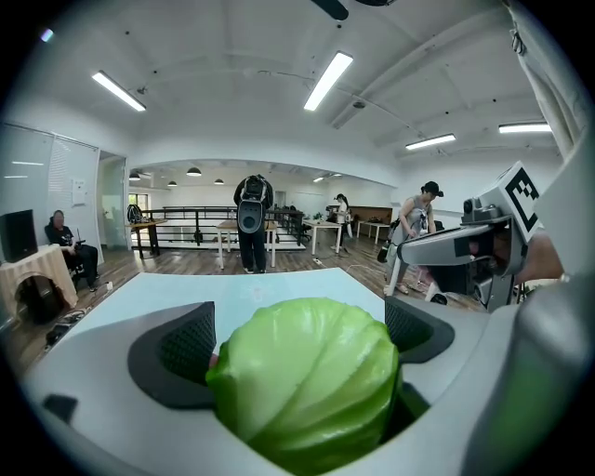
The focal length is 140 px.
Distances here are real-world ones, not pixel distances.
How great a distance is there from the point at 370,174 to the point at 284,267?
3616 millimetres

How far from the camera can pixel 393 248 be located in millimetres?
1805

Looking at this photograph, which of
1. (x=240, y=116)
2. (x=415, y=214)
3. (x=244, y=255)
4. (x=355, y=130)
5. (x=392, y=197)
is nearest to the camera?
(x=415, y=214)

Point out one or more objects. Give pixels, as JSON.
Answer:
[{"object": "round green cabbage", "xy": [307, 376]}]

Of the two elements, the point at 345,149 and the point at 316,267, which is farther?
the point at 345,149

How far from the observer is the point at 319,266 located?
8.867 ft

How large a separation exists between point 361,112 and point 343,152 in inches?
43.91

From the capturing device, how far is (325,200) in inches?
220.92

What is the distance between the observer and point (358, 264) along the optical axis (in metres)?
2.899

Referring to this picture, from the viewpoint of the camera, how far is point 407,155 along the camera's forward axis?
12.048 feet

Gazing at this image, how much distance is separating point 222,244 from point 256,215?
2.001 meters

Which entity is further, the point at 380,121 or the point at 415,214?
the point at 380,121

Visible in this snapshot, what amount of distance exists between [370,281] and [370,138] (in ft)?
13.325

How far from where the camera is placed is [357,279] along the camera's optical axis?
2.248m

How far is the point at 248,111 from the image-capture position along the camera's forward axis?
8.148 feet

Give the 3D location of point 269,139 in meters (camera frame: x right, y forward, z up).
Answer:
(-0.701, 2.805, 2.195)

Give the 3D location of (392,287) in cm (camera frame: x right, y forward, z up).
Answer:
(119.6, 156.0, -66.9)

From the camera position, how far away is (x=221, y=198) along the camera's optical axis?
199.92 inches
